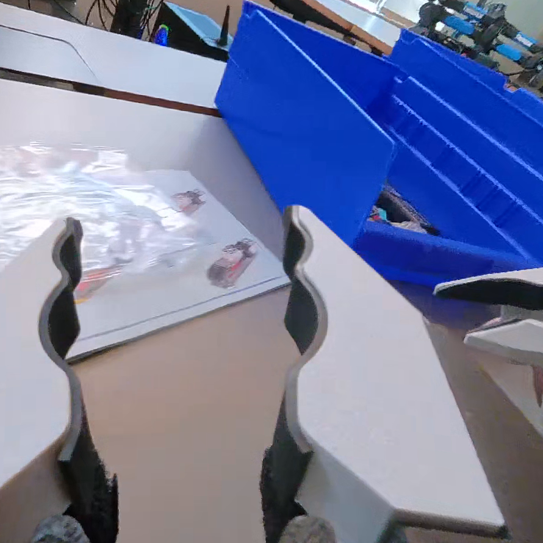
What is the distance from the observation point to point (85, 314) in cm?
22.0

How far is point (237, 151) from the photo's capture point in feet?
1.522

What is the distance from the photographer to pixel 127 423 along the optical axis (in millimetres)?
193

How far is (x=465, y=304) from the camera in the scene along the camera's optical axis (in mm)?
447

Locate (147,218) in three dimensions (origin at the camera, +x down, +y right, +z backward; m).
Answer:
(-0.034, -0.082, -0.305)

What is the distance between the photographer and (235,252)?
32.8cm

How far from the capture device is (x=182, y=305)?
262 mm

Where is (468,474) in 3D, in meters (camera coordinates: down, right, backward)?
(0.027, 0.025, -0.072)

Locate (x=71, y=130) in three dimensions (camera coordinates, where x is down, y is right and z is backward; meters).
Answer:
(-0.104, -0.150, -0.340)

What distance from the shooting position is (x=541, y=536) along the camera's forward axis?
2.62 inches

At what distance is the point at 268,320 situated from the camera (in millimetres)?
293

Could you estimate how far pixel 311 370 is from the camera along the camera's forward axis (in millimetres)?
85
